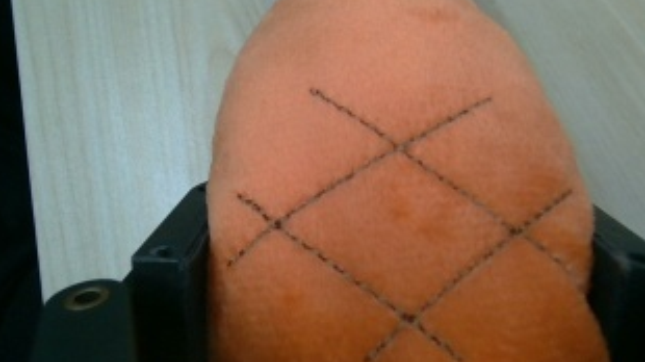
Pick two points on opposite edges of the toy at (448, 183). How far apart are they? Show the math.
Real size ≈ 5.8 cm
Edges: (213, 183), (581, 183)
Size in pixels = 581 − 213 = 368 px
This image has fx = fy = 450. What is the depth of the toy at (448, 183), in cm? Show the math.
Depth = focal length × real size / size in pixels = 450 × 5.8 / 368 = 7.1 cm
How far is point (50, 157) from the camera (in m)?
0.147
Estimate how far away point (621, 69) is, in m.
0.144
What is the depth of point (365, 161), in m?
0.065
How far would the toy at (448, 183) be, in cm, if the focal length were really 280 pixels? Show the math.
Depth = focal length × real size / size in pixels = 280 × 5.8 / 368 = 4.4 cm
